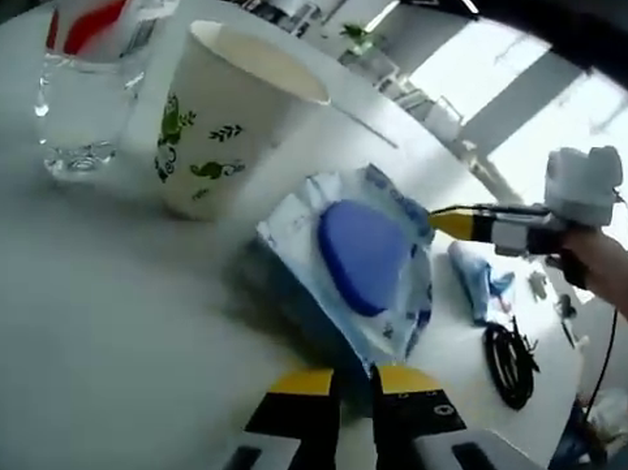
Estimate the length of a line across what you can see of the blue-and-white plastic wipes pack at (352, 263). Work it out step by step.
Actual size ≈ 12.7 cm
Opposite edges: (294, 192), (416, 341)
Size in the image = sqrt((416 - 294)^2 + (341 - 192)^2) = 193 px
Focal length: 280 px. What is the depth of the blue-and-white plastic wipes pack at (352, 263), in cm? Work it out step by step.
Distance = focal length * actual size / size in the image = 280 * 12.7 / 193 = 18.4 cm
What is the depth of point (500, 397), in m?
0.215
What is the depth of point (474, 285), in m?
0.282
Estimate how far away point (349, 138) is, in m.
0.343
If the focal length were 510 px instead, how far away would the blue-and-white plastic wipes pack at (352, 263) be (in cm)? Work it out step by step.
Distance = focal length * actual size / size in the image = 510 * 12.7 / 193 = 33.6 cm
